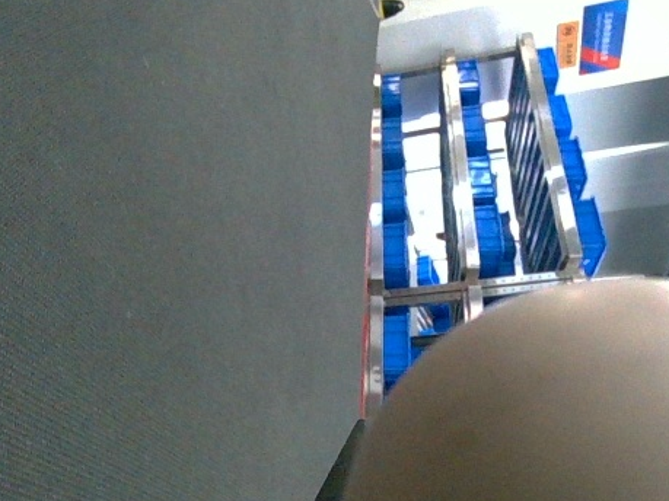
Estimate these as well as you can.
(1) In this picture, how far from the camera is point x=271, y=89?
[A] 288 mm [B] 578 mm
Solution: B
(2) What's the depth of point x=592, y=380 in this frame?
[A] 172 mm [B] 72 mm [C] 111 mm [D] 47 mm
Solution: B
(3) Point x=642, y=427 or point x=161, y=2, which one's closer?
[A] point x=161, y=2 [B] point x=642, y=427
Solution: B
(4) Please tell me the depth of point x=282, y=8 as seen from the camera.
[A] 382 mm [B] 644 mm [C] 1087 mm [D] 1835 mm
Solution: B
(5) Can you tell me whether point x=322, y=351 or point x=423, y=392 is closer to the camera?
[A] point x=423, y=392 [B] point x=322, y=351
Solution: A
(6) How far apart are point x=282, y=8 and point x=271, y=89 in real space, point to point?
[A] 68 mm [B] 219 mm [C] 38 mm [D] 122 mm
Solution: D
